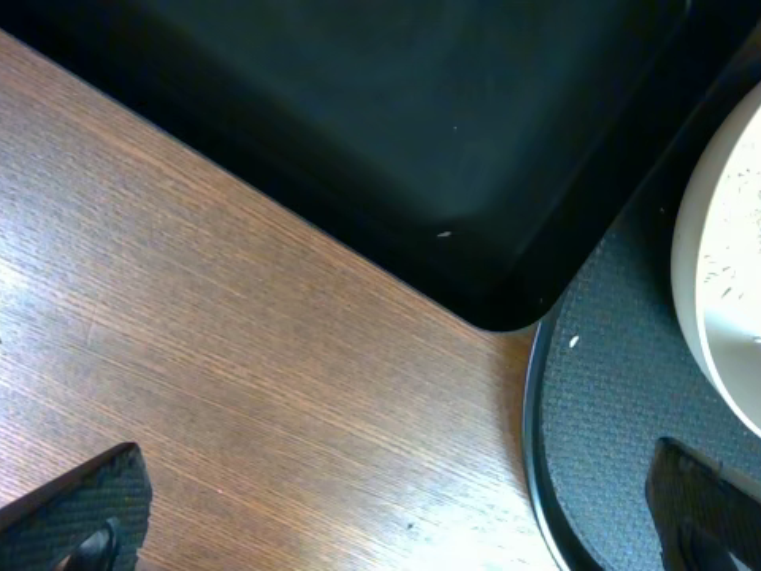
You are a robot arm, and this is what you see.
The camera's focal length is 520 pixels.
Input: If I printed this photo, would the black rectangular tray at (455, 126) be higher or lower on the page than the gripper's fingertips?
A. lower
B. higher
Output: B
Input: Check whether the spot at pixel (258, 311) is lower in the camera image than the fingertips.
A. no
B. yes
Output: A
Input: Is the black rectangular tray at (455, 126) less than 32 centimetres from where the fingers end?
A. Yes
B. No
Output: A
